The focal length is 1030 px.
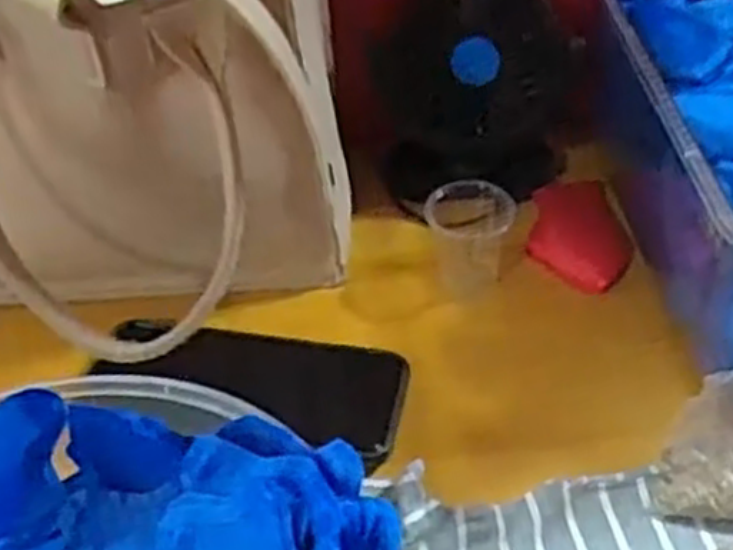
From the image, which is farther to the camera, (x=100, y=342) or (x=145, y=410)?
(x=100, y=342)

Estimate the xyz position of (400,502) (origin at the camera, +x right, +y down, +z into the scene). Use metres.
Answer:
(0.016, 0.107, 0.480)

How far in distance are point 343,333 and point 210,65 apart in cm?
18.7

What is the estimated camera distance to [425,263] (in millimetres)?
624

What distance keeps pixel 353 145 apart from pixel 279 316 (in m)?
0.124

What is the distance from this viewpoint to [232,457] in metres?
0.390

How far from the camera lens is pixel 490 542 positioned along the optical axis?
0.473 metres

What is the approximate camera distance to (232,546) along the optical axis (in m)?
0.383

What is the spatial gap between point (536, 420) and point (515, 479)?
42mm

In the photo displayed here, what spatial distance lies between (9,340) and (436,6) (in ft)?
1.010

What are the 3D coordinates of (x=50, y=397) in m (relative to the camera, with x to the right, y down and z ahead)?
(-0.129, 0.051, 0.432)

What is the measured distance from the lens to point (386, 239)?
25.17 inches

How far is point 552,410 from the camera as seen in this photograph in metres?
0.532

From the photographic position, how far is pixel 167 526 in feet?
1.312

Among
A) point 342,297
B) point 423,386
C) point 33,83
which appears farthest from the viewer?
point 342,297

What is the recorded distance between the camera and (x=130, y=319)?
56.6cm

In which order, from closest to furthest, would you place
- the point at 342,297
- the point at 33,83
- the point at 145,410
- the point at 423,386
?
the point at 145,410, the point at 33,83, the point at 423,386, the point at 342,297

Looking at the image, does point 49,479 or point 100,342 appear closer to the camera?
point 49,479

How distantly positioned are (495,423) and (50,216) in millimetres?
247

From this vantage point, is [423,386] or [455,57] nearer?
[423,386]

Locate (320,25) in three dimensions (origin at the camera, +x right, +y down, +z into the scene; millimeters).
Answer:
(-26, -145, 609)

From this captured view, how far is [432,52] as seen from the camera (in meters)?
0.613

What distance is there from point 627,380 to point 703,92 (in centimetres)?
15.8
